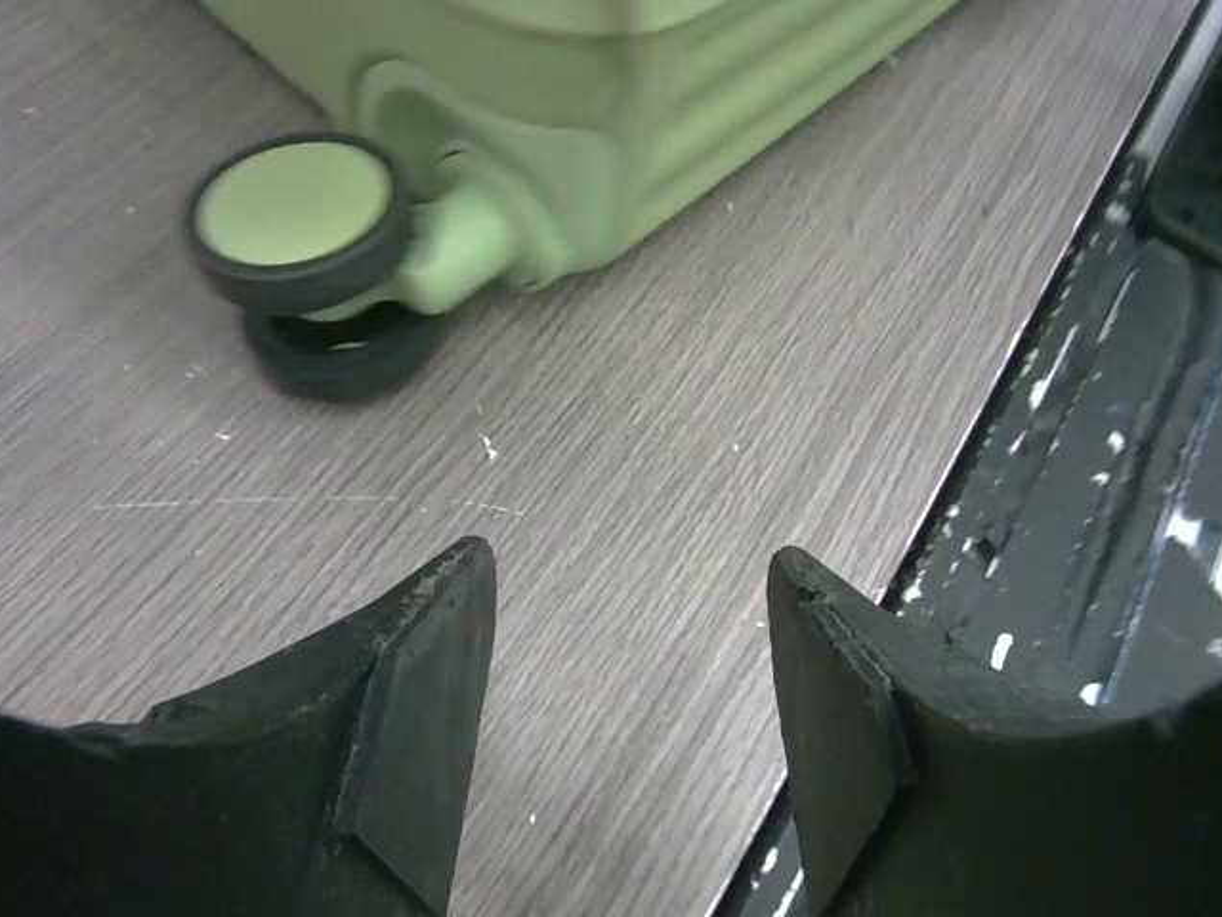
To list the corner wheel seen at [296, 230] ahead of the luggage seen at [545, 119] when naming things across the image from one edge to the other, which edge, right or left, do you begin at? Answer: Left
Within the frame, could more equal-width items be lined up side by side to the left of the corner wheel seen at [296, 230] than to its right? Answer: No
